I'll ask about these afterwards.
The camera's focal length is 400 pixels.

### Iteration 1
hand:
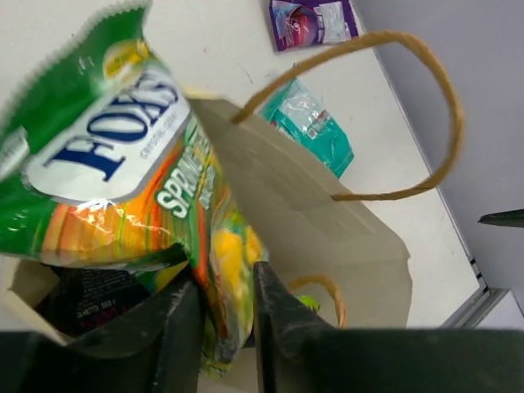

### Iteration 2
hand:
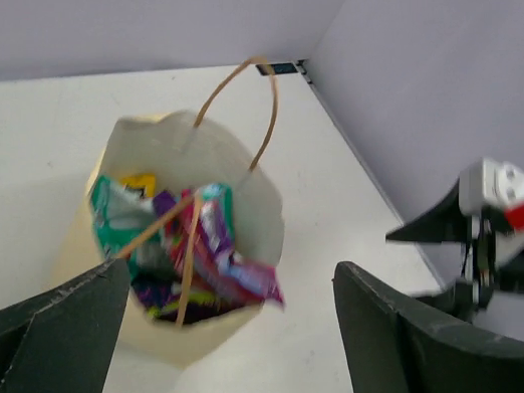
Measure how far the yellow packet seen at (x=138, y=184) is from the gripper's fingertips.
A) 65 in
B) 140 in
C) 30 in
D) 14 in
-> D
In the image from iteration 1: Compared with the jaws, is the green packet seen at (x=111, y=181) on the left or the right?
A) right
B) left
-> B
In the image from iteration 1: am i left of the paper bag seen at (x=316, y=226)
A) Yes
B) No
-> A
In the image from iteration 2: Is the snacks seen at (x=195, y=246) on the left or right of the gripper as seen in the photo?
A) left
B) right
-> A
